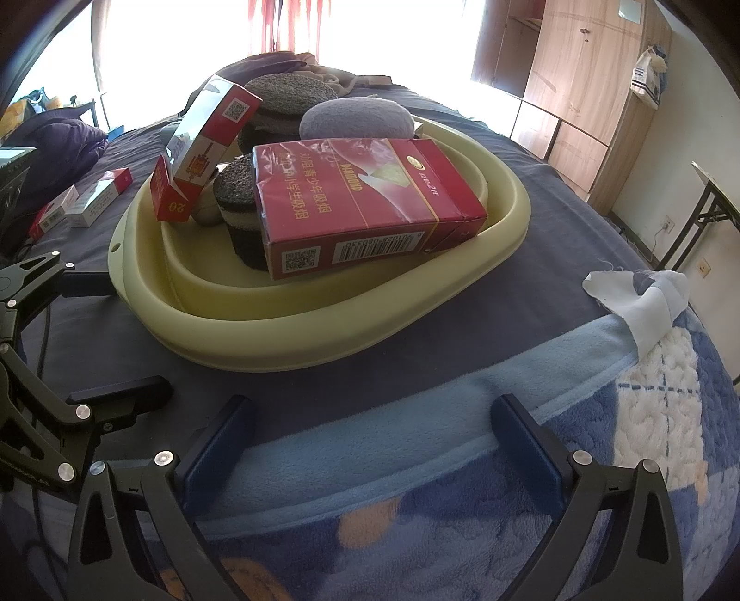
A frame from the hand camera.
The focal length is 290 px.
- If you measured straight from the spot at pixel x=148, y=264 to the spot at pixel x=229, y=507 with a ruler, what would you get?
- 148 mm
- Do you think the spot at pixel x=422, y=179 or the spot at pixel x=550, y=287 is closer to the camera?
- the spot at pixel x=422, y=179
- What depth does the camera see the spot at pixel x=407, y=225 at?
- 134 mm
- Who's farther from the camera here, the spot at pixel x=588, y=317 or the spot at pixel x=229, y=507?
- the spot at pixel x=588, y=317
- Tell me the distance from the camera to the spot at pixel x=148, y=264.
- 134 mm
